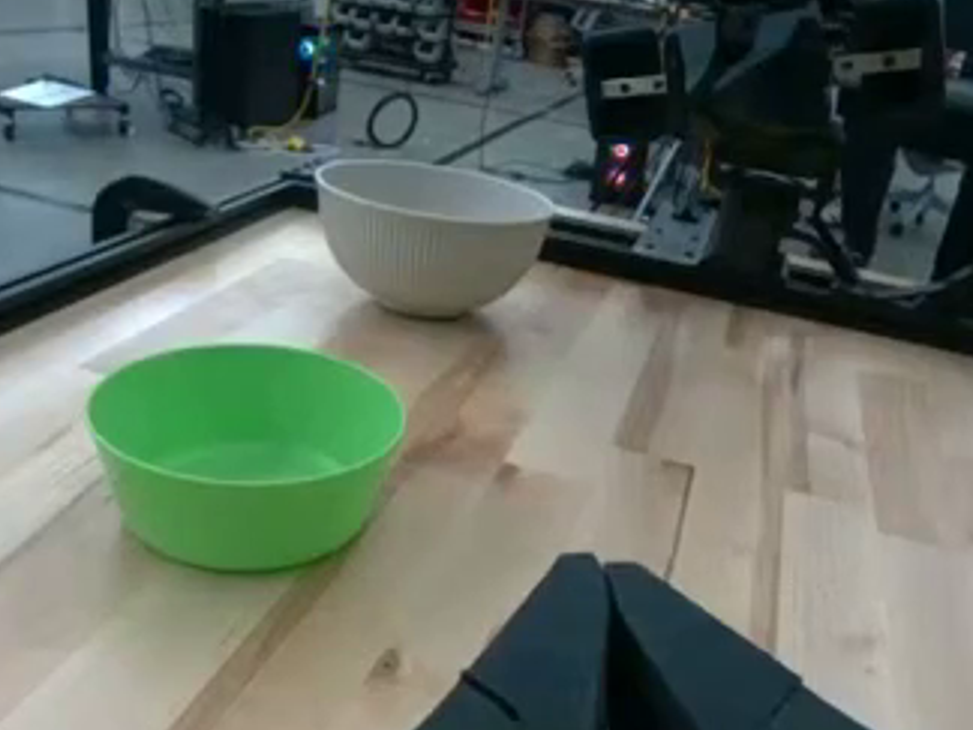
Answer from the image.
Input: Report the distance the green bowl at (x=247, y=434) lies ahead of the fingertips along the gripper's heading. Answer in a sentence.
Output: It's 30.3 cm.
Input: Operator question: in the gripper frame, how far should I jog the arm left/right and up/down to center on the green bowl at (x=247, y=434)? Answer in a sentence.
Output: It's 12.7 cm to the left and 9.1 cm down in the gripper's frame.
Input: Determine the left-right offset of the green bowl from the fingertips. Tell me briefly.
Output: Just about 12.7 cm to the left.
